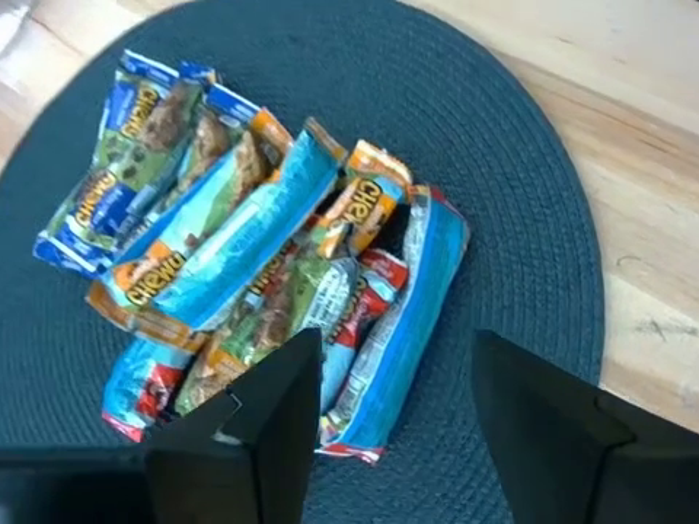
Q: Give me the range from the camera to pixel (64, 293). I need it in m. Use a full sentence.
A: In camera coordinates, pixel (64, 293) has a depth of 0.295 meters.
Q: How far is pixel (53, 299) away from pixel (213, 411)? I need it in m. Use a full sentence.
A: The real-world distance between pixel (53, 299) and pixel (213, 411) is approximately 0.283 meters.
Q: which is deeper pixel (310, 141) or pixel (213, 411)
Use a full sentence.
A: Between pixel (310, 141) and pixel (213, 411), the object deeper in the scene is pixel (310, 141).
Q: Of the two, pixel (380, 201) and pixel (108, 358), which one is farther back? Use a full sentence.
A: Comparing pixel (108, 358) and pixel (380, 201), the more distant object is pixel (108, 358).
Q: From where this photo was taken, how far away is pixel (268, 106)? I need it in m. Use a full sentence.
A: Measured from the camera, pixel (268, 106) is 0.281 meters away.
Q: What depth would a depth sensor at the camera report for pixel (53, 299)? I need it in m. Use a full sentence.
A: Looking through the camera, pixel (53, 299) is about 0.295 meters away.
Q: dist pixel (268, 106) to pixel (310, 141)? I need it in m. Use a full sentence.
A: As the crow flies, pixel (268, 106) to pixel (310, 141) is 0.065 meters.
